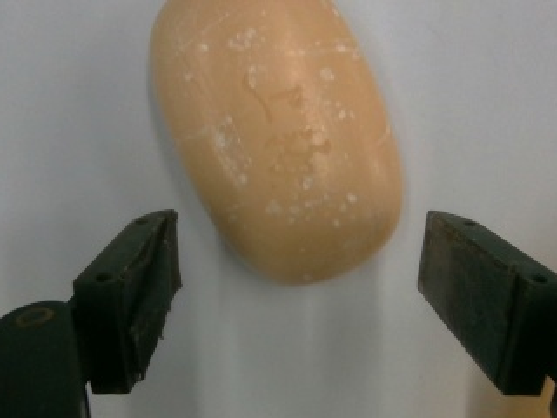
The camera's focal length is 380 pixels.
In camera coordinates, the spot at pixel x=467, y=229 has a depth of 3 in.
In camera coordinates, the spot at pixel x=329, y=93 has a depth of 4 in.
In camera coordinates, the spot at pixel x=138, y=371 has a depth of 3 in.
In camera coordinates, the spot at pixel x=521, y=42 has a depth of 5 in.
